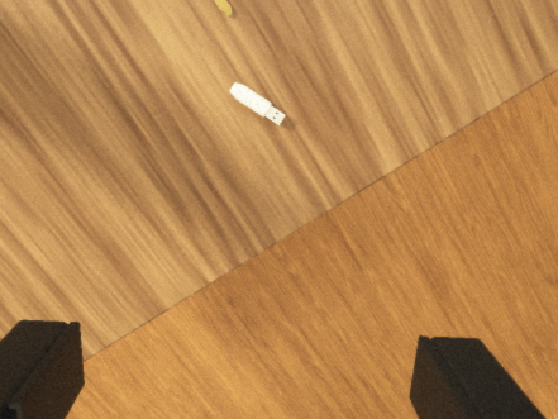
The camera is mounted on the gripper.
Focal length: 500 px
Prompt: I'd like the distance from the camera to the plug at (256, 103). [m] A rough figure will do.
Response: 0.34 meters from the camera.

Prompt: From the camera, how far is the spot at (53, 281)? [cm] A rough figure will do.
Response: Its depth is about 37 centimeters.

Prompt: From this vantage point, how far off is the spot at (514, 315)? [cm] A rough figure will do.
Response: Roughly 143 centimeters.

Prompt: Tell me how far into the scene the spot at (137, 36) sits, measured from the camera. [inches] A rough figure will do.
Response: Looks like 13 inches.

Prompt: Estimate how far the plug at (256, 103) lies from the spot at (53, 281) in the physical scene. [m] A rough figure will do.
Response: Around 0.21 meters.

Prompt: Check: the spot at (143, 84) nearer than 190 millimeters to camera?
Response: No.

